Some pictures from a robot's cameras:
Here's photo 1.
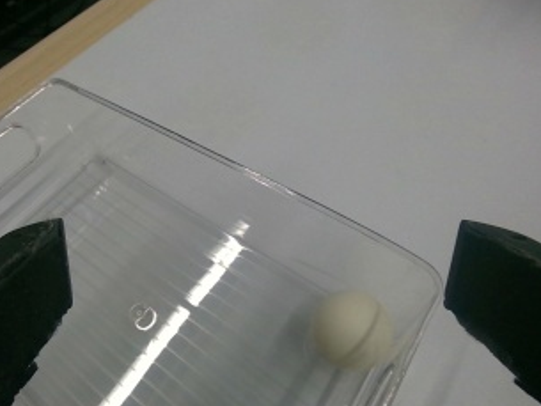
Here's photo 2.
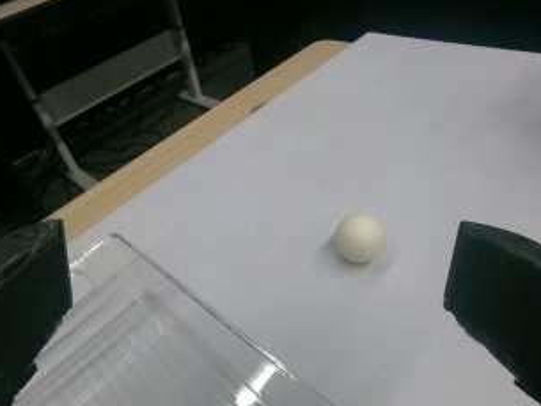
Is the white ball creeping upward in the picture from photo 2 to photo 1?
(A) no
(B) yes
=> A
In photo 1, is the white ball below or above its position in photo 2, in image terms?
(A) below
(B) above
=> A
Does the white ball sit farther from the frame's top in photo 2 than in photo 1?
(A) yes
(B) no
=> B
